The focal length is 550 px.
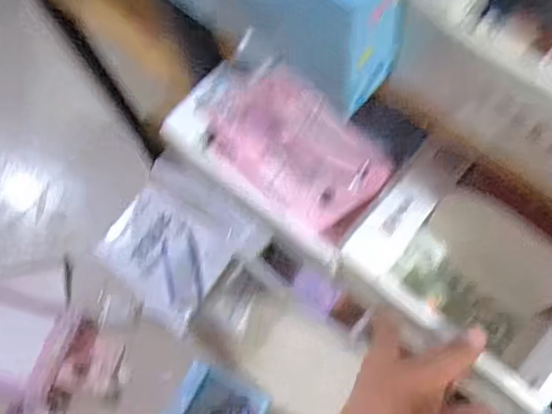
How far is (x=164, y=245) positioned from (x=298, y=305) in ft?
0.999

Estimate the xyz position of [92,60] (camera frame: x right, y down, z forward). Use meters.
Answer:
(-0.273, -0.219, 0.841)

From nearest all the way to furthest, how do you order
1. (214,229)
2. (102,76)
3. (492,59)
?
(492,59)
(102,76)
(214,229)

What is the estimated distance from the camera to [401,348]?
36.9cm

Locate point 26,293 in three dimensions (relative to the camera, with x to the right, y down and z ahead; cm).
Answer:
(-54.2, 18.8, 123.9)

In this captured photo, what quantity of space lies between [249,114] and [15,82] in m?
1.397

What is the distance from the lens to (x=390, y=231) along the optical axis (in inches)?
16.52

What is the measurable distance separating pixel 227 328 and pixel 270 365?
0.124 metres

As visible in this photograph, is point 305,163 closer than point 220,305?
Yes

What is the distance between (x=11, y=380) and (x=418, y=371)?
109.4 centimetres

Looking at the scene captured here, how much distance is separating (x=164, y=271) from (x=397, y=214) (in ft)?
2.553

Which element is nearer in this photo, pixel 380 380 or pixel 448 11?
pixel 448 11

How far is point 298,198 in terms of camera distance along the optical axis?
1.442ft

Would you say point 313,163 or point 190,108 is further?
point 190,108

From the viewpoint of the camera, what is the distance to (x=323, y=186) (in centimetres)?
43.2

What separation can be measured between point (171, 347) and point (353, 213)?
86.9cm

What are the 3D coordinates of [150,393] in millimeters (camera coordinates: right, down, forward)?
(-264, 395, 1187)

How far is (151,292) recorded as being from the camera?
1.129 metres

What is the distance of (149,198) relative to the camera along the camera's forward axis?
1.165 meters

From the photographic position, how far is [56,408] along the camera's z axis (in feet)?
3.814

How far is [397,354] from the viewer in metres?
0.366

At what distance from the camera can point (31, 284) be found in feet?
4.093

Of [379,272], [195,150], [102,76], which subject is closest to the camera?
[379,272]
